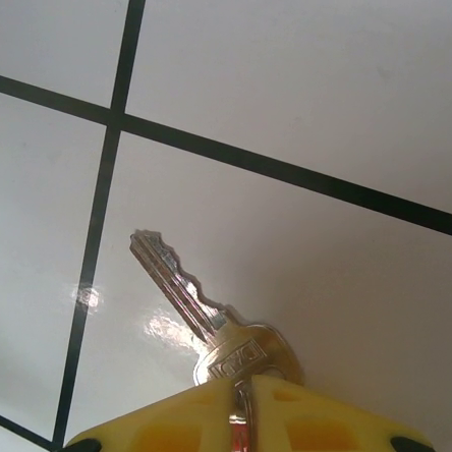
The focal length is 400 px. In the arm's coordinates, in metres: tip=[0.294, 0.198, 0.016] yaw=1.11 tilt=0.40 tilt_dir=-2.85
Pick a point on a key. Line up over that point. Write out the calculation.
Key: at (196, 303)
Going straight down, the gripper lands at: (250, 384)
Offset right in the image ≈ -0.012 m
Offset up in the image ≈ 0.020 m
Image right, in the arm's axes = (cos(yaw), sin(yaw)) = (cos(1.11), sin(1.11)) = (0.445, 0.896)
Image up, in the arm's axes = (-sin(yaw), cos(yaw)) = (-0.896, 0.445)
Move = offset right · image right + offset up · image up = -0.012 · (0.445, 0.896) + 0.020 · (-0.896, 0.445) = (-0.023, -0.002) m
New position = tip + move = (0.294, 0.198) + (-0.023, -0.002) = (0.271, 0.196) m
Length of the move = √((-0.023)² + (-0.002)²) = 0.023 m
Already lined up (within 0.02 m)? 0.023 ≥ 0.02, so no
